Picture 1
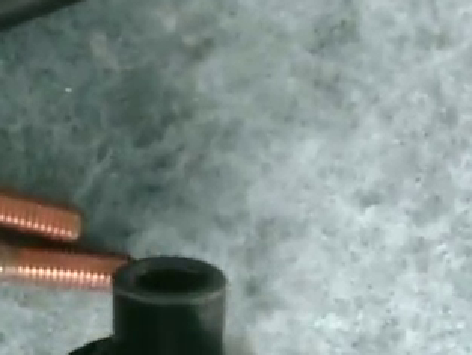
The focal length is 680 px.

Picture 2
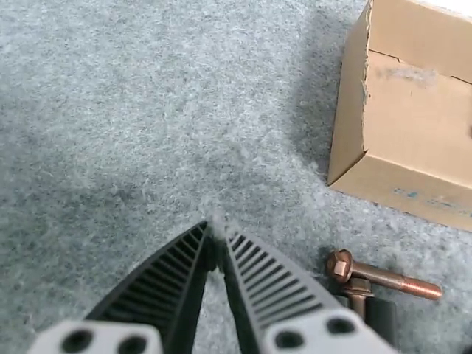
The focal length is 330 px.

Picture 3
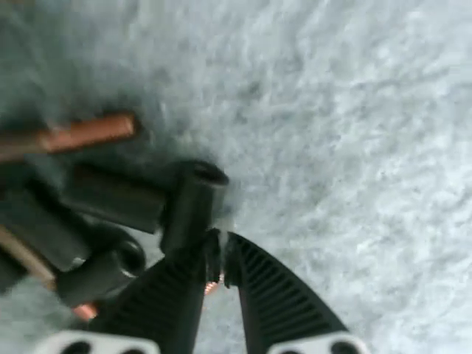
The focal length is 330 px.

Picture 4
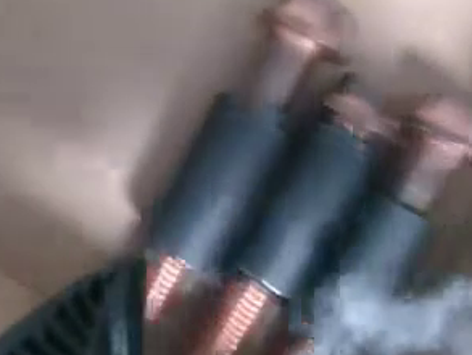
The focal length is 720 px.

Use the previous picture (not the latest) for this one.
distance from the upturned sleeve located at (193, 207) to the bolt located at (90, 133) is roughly 42mm
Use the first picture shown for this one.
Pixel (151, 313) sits 94mm from the camera.
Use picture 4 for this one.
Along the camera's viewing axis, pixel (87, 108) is 157mm out.
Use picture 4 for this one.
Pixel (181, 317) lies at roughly 165mm from the camera.
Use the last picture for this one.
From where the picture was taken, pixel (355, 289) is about 161mm away.
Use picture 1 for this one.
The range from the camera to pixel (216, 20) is 167mm.
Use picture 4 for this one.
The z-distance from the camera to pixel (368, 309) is 162mm.
